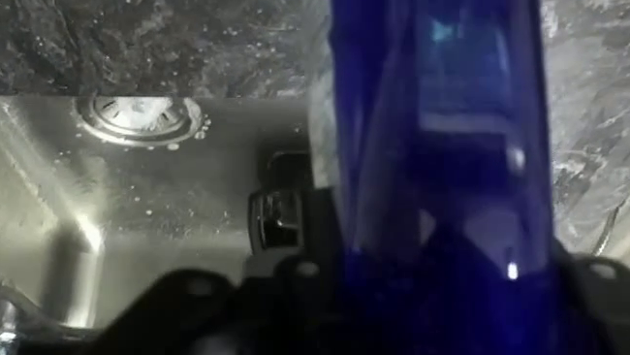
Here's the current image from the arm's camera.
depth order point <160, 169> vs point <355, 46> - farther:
Point <160, 169>
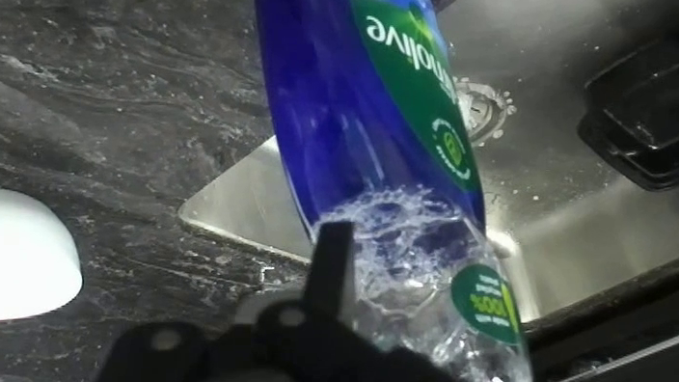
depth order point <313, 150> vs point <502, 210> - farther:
Point <502, 210>
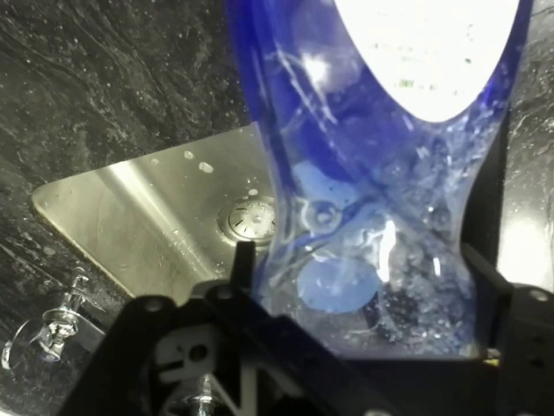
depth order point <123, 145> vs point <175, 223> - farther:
Point <175, 223>
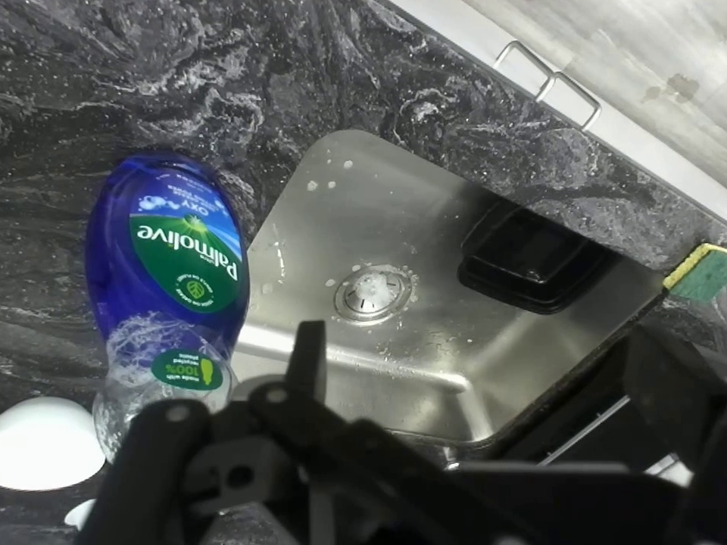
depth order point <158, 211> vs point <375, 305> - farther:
Point <375, 305>
